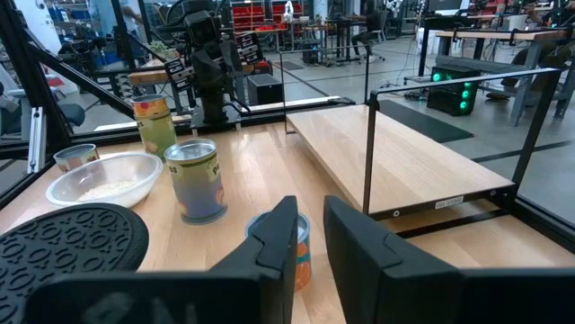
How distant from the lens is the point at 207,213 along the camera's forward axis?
0.400m

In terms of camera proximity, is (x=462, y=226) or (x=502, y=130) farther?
(x=502, y=130)

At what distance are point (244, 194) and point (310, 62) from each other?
171.38 inches

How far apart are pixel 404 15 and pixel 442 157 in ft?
14.888

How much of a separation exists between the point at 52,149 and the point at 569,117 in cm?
394.3

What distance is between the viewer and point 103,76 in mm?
2231

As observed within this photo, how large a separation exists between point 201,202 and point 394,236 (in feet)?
1.135

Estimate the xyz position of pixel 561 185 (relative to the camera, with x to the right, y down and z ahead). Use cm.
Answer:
(170.7, 14.1, 178.0)

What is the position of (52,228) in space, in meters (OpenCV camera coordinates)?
(-0.163, 0.046, 0.204)

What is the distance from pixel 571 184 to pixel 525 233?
2079 mm

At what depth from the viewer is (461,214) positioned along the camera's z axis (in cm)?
37.2

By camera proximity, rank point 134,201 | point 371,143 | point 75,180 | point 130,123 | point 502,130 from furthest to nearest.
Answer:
1. point 502,130
2. point 130,123
3. point 75,180
4. point 134,201
5. point 371,143

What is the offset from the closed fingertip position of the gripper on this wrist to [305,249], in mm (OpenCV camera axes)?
(10, 64, 170)

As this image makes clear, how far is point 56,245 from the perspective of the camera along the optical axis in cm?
18.9

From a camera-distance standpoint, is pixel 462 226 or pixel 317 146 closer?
pixel 462 226

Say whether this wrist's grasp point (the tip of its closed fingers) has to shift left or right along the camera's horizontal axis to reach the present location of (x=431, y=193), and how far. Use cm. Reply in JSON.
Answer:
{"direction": "right", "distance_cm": 16.4}

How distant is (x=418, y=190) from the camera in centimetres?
35.2

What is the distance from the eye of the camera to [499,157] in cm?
209.3

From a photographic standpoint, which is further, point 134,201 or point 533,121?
point 134,201

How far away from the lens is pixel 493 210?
37.6 centimetres

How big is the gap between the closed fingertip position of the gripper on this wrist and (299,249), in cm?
17.2

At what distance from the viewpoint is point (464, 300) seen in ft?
0.118

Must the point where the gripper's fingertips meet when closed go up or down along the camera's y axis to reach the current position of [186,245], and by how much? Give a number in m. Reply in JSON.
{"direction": "down", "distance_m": 0.083}

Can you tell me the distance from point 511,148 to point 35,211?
2.733 m

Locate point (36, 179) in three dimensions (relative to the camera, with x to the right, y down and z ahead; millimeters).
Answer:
(-478, 32, 558)

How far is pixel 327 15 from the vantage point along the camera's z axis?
4279mm

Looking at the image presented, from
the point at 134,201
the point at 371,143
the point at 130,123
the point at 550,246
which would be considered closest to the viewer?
the point at 371,143
